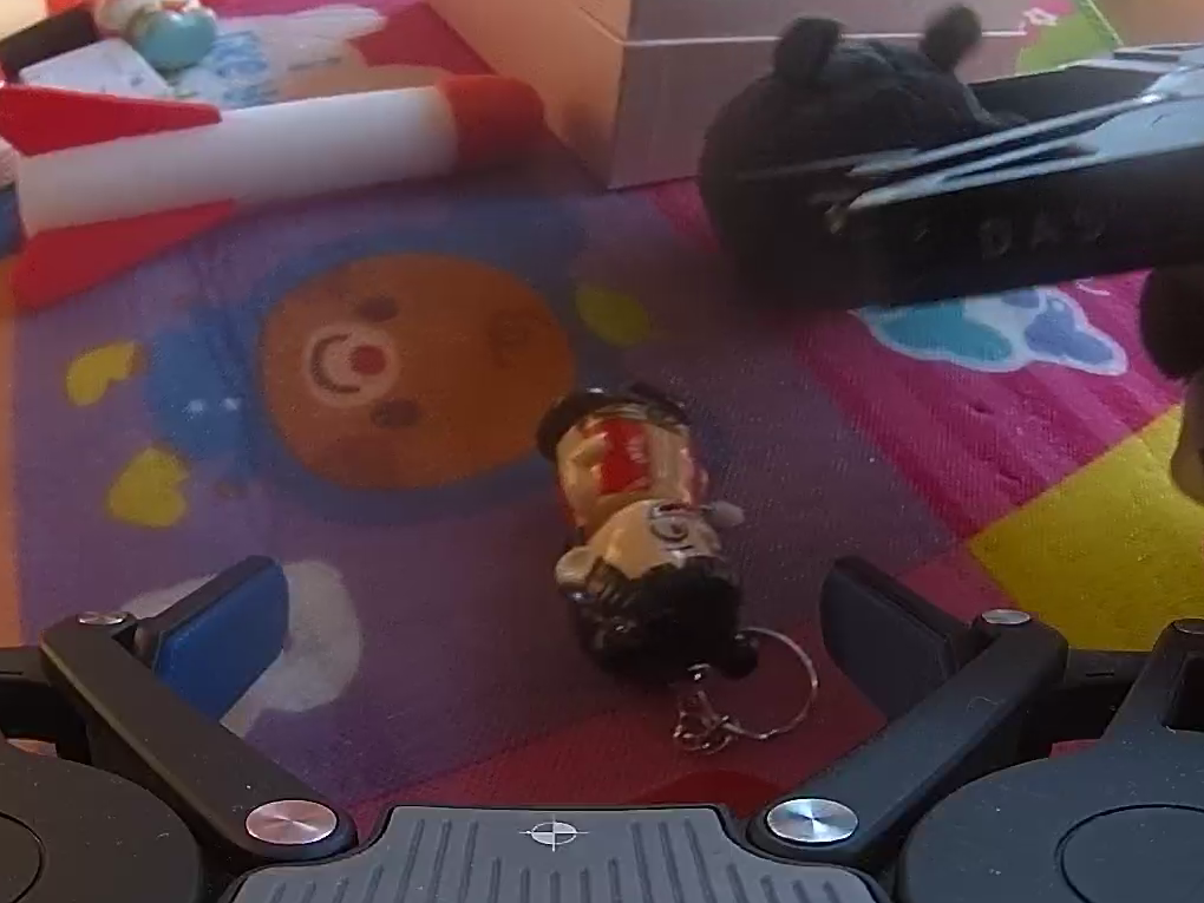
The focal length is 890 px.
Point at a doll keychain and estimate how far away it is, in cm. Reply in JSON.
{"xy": [649, 587], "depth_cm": 14.1}
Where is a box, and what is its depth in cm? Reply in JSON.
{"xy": [636, 71], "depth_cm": 25.3}
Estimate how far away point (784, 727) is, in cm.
14.9
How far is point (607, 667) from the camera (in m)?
0.15
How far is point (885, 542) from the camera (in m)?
0.18
